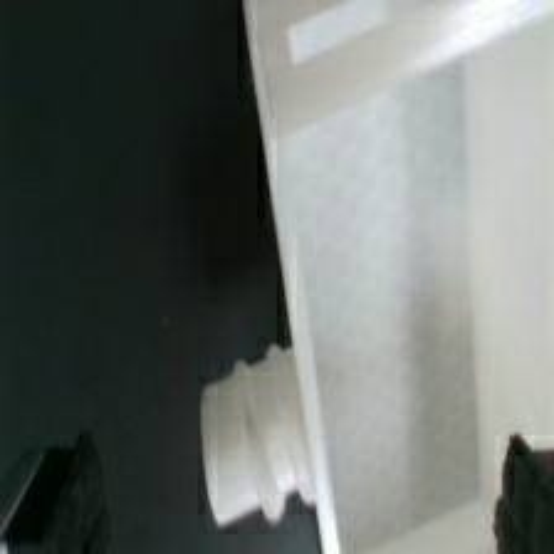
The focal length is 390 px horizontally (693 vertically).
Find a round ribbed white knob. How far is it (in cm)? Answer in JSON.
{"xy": [248, 434], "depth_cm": 9.6}
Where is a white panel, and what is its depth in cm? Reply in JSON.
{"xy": [396, 248], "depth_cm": 13.3}
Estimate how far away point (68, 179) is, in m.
0.118
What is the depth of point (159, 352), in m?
0.131
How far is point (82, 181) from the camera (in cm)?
11.8
